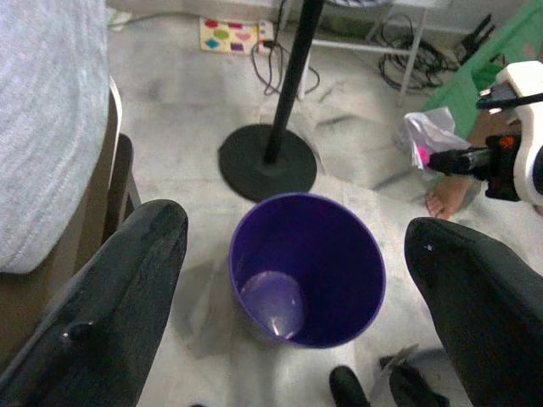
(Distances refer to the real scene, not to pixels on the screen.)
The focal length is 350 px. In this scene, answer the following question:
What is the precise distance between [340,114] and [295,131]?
0.194 metres

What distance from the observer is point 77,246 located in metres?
0.242

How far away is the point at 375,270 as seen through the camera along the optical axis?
594 millimetres

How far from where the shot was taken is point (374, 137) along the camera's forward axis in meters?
1.134

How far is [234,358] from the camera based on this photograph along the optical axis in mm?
733

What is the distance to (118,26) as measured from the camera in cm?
110.2

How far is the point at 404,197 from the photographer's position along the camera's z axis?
3.416ft

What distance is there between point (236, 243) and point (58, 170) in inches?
16.38

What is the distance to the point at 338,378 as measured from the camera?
74.3 cm

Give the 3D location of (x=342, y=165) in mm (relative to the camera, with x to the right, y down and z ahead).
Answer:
(209, -119, 1044)

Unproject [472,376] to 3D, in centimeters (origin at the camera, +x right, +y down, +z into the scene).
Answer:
(4.2, 3.6, 7.1)

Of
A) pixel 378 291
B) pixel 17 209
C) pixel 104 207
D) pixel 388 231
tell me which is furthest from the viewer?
pixel 388 231

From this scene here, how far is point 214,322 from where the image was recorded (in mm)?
758

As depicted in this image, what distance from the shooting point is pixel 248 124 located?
104.0 centimetres

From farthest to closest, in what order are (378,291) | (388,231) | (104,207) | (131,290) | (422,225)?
1. (388,231)
2. (378,291)
3. (104,207)
4. (422,225)
5. (131,290)

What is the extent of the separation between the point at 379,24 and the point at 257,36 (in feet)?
1.598

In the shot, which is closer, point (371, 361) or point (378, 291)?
point (378, 291)

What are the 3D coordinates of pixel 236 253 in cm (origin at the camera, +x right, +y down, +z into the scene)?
(-6.5, 8.6, 60.7)

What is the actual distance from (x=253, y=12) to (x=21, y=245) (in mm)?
1304

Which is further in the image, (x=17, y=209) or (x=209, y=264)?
(x=209, y=264)

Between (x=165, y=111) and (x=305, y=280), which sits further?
(x=165, y=111)

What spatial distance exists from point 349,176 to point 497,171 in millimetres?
737

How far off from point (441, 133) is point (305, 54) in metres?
0.446
